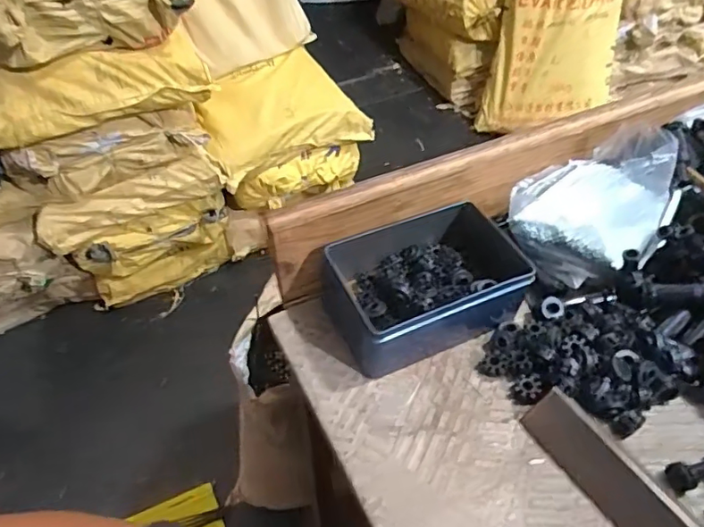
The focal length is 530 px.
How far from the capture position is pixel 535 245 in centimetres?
50.2

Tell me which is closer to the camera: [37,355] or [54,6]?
[54,6]

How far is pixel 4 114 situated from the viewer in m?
0.989

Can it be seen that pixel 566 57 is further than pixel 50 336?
Yes

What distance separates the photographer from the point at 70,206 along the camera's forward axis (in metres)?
1.213

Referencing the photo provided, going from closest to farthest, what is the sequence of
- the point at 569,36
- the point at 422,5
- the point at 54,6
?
the point at 54,6 → the point at 569,36 → the point at 422,5

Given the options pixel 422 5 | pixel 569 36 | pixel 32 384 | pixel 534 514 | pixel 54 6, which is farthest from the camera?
pixel 422 5

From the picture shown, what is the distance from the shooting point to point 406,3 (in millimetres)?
2264

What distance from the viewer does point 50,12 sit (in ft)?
3.028

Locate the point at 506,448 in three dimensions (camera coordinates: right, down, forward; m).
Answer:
(0.110, 0.132, 0.385)

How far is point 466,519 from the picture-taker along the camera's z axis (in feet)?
1.147

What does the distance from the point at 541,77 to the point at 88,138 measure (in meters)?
1.577

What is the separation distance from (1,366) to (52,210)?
45.5 cm

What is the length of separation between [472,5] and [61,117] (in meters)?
1.518

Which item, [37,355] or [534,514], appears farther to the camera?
[37,355]

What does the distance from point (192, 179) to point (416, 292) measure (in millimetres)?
996

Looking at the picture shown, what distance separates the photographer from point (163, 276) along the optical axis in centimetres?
146.3

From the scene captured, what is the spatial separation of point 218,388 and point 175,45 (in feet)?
2.725

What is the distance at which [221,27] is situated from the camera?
1.394 meters

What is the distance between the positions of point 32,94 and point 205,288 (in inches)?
26.88

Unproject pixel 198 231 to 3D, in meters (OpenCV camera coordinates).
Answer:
(-0.420, -0.087, 1.436)

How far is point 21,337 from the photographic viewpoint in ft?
4.527

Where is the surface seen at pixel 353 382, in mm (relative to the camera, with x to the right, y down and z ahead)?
(1, 94, 421)
